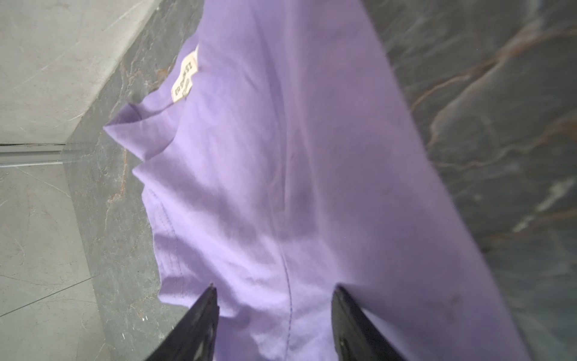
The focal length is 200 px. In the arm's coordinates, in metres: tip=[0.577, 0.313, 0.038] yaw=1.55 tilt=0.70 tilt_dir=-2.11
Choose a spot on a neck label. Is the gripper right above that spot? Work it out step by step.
Neck label: at (184, 78)
Where the gripper would land: (289, 280)
Offset right in the picture ≈ -0.076 m
Offset up in the picture ≈ 0.106 m
Picture right, in the arm's axes = (cos(yaw), sin(yaw)) = (cos(1.55), sin(1.55)) = (0.021, 1.000)
Picture up, in the arm's axes = (-sin(yaw), cos(yaw)) = (-1.000, 0.021)
Move = offset right × picture right + offset up × picture up = -0.076 × (0.021, 1.000) + 0.106 × (-1.000, 0.021) = (-0.108, -0.074) m
New position = tip + move = (0.577, 0.313) + (-0.108, -0.074) = (0.469, 0.239) m
Distance to move = √((-0.108)² + (-0.074)²) = 0.131 m
Lined up (within 0.02 m)? 0.131 ≥ 0.02, so no
